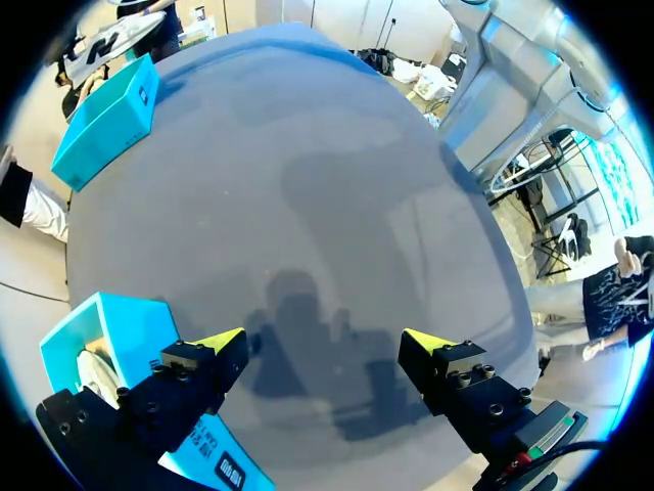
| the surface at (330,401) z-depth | 251 mm |
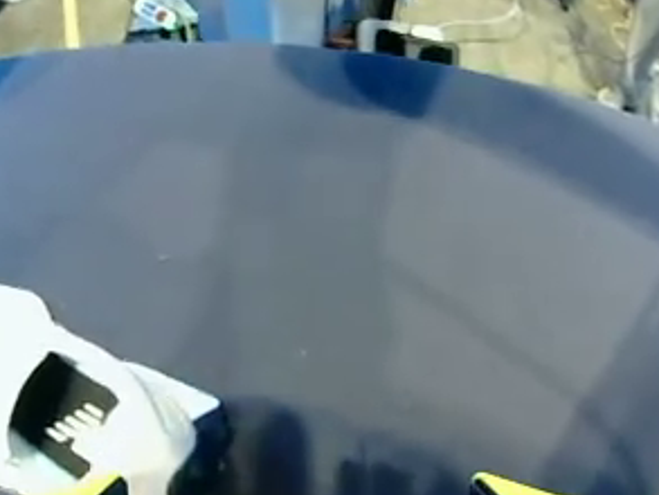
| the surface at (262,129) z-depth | 370 mm |
